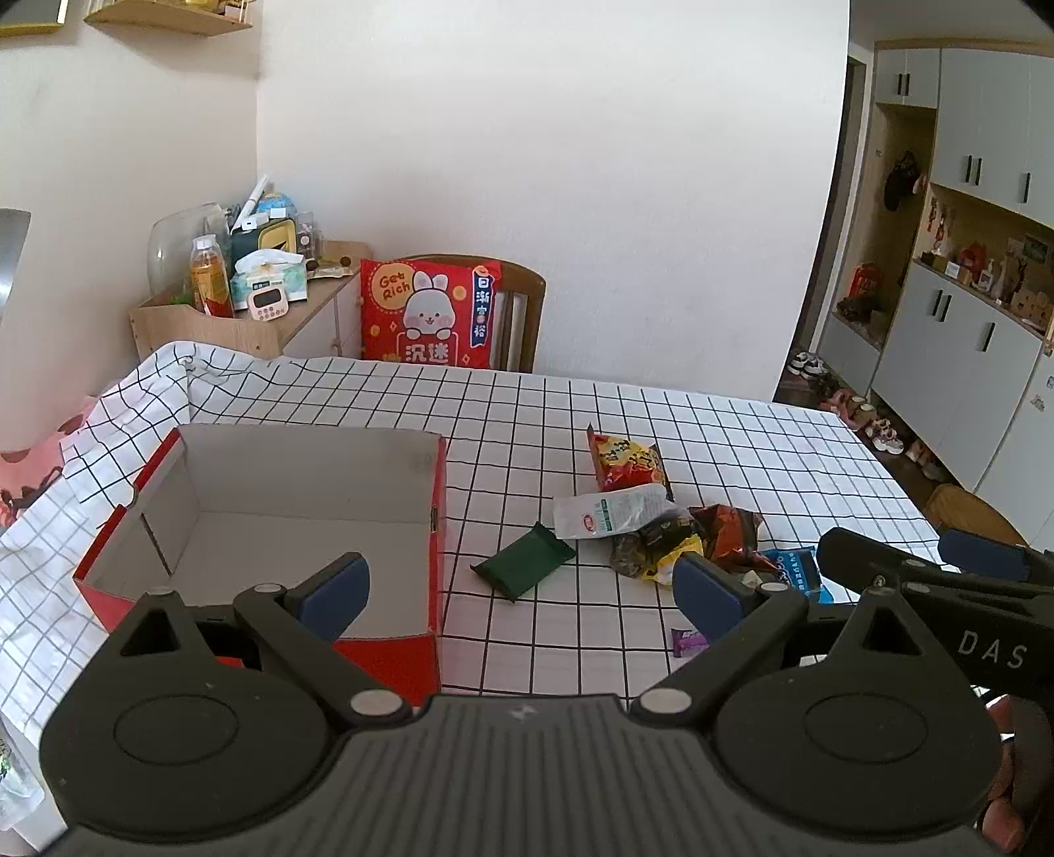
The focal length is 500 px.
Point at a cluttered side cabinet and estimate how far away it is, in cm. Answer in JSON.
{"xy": [251, 310], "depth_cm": 78.3}
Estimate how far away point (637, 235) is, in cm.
121.8
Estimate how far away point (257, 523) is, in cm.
45.2
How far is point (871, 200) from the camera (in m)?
2.246
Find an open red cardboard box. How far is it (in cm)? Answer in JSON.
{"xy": [264, 521], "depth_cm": 45.5}
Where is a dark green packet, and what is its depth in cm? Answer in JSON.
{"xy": [524, 562], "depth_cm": 44.7}
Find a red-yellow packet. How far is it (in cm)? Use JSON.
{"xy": [626, 462], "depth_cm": 50.7}
